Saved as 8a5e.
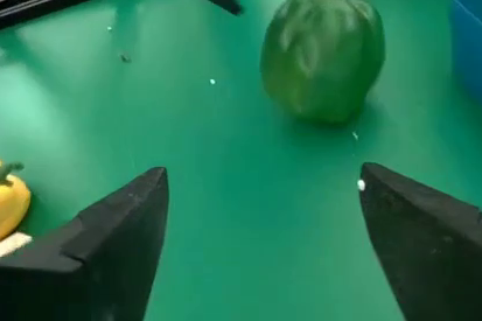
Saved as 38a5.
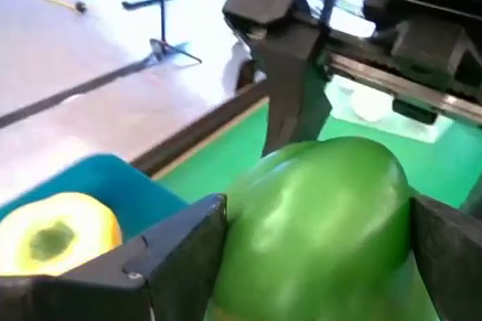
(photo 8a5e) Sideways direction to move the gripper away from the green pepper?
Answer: left
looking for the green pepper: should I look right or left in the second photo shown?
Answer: right
